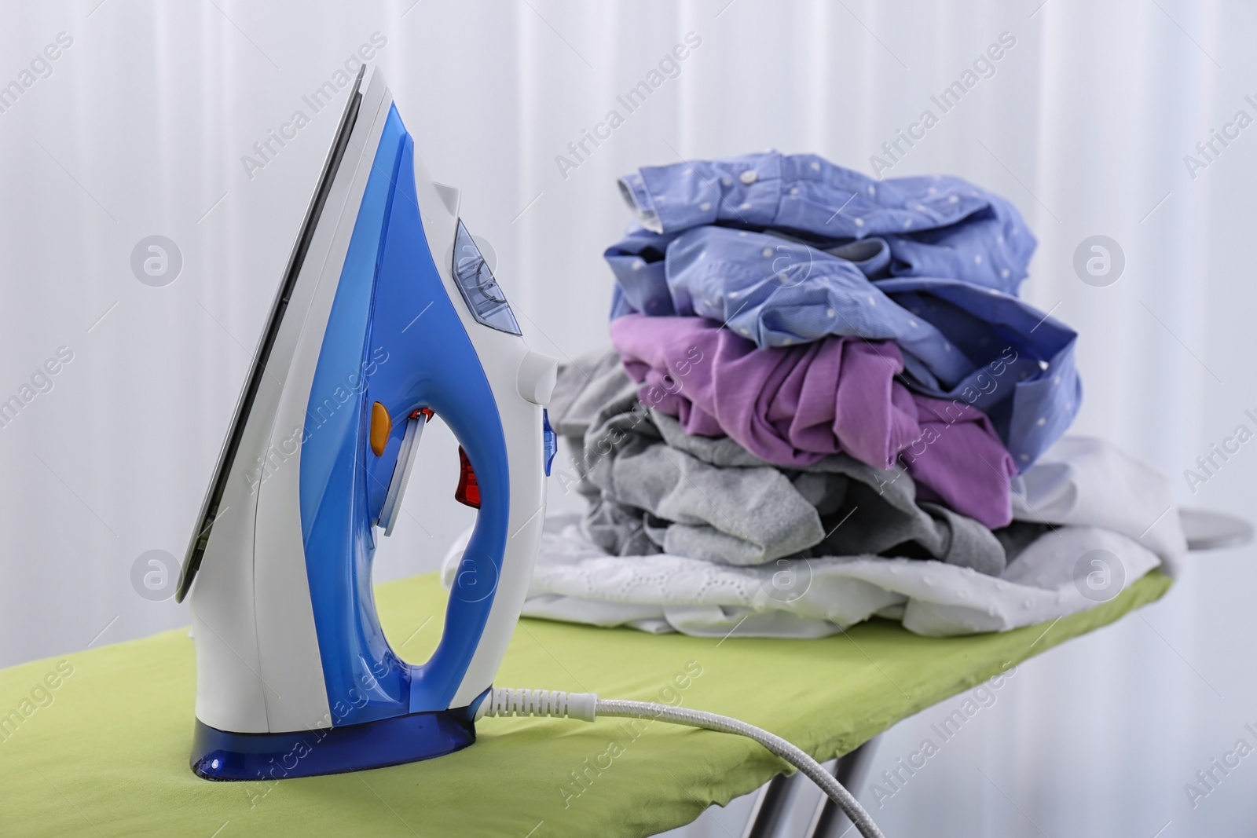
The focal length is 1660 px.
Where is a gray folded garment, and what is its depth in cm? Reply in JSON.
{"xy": [738, 492], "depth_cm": 88.9}
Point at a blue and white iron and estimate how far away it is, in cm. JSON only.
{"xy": [352, 467], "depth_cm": 66.8}
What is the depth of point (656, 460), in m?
0.926
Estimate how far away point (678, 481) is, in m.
0.913
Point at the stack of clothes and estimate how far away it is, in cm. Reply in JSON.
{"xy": [835, 419], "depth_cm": 87.0}
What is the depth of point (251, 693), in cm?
66.1
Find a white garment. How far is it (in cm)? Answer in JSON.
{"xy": [880, 583], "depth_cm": 85.4}
